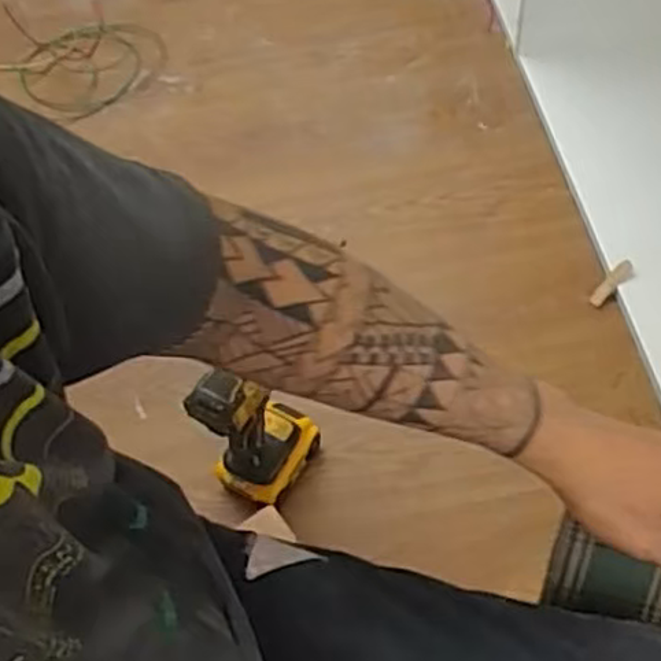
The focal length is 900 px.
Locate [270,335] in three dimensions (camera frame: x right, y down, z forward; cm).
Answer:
(-3.2, 0.2, 48.7)

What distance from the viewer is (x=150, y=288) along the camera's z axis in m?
0.404

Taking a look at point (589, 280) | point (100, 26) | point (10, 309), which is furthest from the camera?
point (100, 26)

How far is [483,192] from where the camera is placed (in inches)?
50.26

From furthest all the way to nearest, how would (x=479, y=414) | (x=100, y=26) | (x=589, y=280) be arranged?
(x=100, y=26) → (x=589, y=280) → (x=479, y=414)

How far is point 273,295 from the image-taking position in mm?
473

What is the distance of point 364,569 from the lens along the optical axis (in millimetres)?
544

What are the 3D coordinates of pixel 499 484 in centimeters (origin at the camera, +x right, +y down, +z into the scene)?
(19.8, 18.0, 105.0)

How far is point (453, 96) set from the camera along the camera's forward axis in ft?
4.444

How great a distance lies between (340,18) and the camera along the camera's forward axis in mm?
1460

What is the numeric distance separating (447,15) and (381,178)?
1.161 ft

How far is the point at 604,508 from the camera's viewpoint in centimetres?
54.6

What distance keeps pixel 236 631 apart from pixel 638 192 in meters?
0.948

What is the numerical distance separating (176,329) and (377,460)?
670mm

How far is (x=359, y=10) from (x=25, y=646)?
1.335 meters

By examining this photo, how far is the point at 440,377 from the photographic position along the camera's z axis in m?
0.520

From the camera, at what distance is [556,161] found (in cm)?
129.7

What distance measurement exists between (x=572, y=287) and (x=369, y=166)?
350 mm

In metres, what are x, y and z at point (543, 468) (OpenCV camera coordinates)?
(0.129, 0.083, 0.542)

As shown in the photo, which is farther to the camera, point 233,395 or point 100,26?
point 100,26

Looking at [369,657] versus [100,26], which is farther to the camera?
[100,26]

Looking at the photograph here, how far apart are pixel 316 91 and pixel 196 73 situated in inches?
7.34

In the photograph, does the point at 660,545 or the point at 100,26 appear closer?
the point at 660,545
